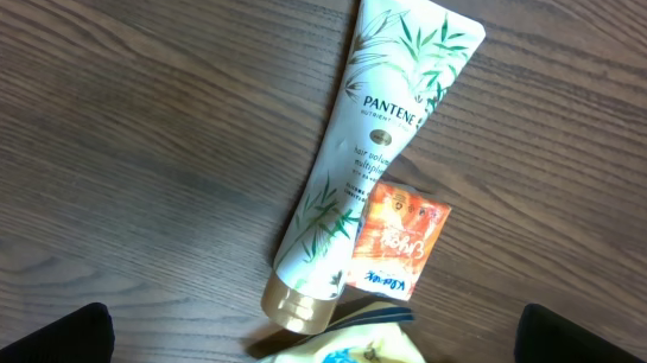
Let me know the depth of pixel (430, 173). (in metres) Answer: It's roughly 0.274 metres from the lens.
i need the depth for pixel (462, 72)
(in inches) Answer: Pixel (462, 72) sits about 10.0 inches away.
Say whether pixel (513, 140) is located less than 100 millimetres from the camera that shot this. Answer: No.
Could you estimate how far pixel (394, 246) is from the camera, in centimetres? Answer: Approximately 25.3 centimetres.
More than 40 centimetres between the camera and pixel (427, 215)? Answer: No.
